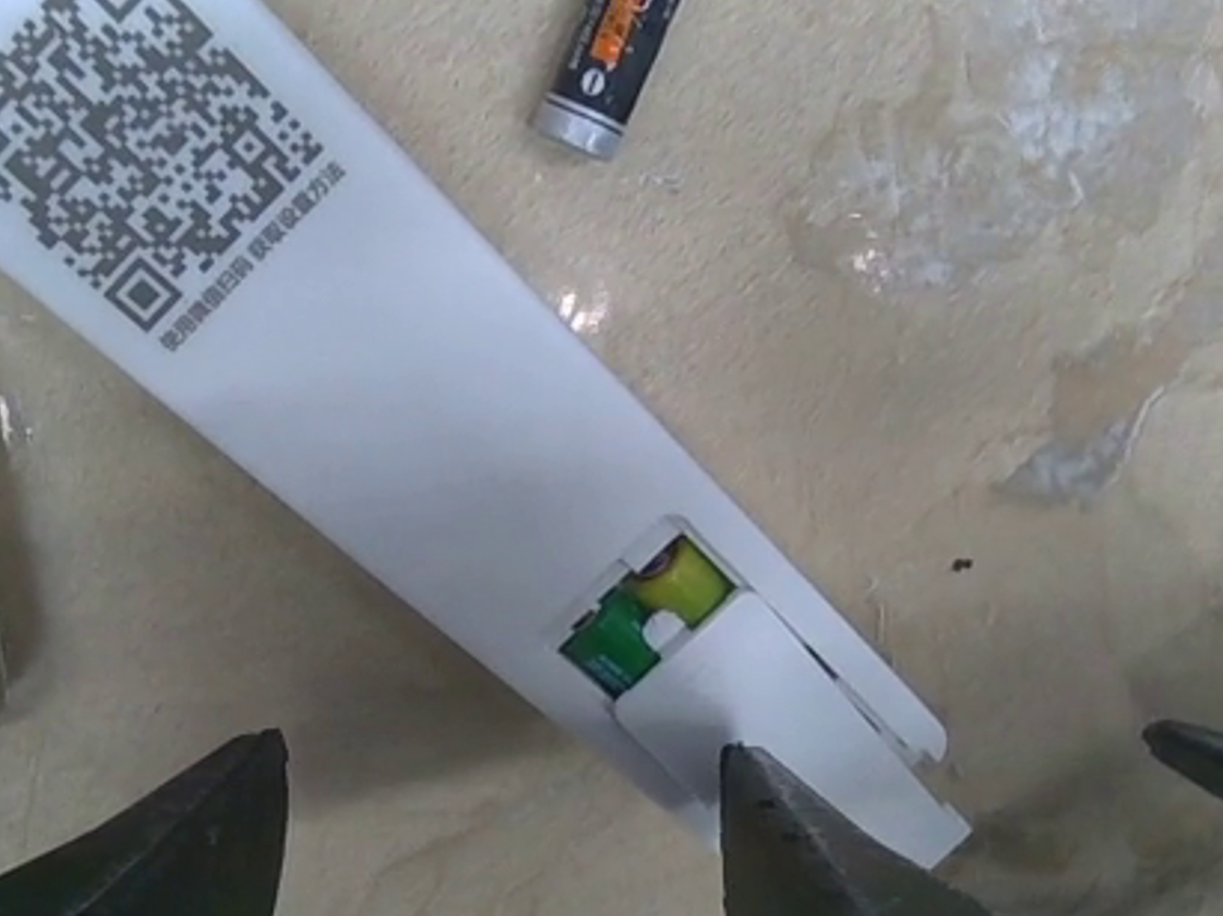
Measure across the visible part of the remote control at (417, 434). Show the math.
Actual size ≈ 3.4 cm
Edge pixels: (321, 531), (546, 306)
Size in the image = √((546 - 321)² + (531 - 306)²) = 318 px
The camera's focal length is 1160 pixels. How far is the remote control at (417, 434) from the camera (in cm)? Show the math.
Distance = focal length · actual size / size in the image = 1160 · 3.4 / 318 = 12.4 cm
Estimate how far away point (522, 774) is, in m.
0.173
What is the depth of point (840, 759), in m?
0.159
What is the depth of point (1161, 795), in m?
0.211
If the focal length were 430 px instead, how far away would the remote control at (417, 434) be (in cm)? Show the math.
Distance = focal length · actual size / size in the image = 430 · 3.4 / 318 = 4.6 cm
